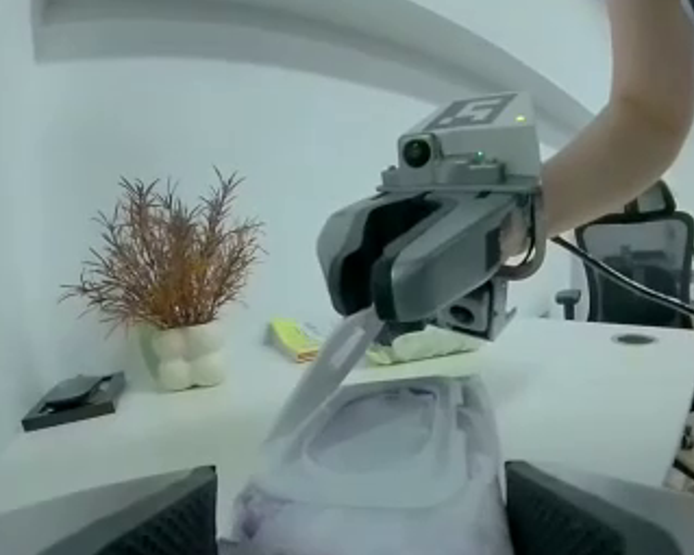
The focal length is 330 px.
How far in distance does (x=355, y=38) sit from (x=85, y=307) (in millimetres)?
814

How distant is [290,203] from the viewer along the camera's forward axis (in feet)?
2.15

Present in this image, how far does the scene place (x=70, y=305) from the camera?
449 millimetres

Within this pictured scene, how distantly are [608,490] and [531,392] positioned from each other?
23.8cm

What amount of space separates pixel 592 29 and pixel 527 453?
2.15 m

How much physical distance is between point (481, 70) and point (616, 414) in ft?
3.56

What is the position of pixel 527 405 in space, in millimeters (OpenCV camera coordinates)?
(152, 107, 242)

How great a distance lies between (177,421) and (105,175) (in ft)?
1.41

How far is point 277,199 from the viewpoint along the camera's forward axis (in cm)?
63.9

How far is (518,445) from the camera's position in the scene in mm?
189

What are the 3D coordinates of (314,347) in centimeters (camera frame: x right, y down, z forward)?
(-5.2, 10.9, 50.7)

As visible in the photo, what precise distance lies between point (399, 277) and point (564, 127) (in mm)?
1710

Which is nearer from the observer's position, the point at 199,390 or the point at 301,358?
the point at 199,390

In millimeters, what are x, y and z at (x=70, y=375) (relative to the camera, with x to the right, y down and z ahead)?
(-451, 149, 436)

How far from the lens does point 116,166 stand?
1.597 feet

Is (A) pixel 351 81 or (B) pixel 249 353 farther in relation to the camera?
(A) pixel 351 81

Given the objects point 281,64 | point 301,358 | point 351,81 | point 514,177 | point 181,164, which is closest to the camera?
point 514,177

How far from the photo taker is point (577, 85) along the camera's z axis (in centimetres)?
108.6

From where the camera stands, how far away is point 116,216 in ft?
1.61

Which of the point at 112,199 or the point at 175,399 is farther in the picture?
the point at 112,199

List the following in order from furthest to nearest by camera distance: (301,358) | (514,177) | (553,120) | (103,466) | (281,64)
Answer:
(553,120), (281,64), (301,358), (103,466), (514,177)

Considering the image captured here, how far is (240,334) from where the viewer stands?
0.60 m

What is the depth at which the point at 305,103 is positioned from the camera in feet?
2.18
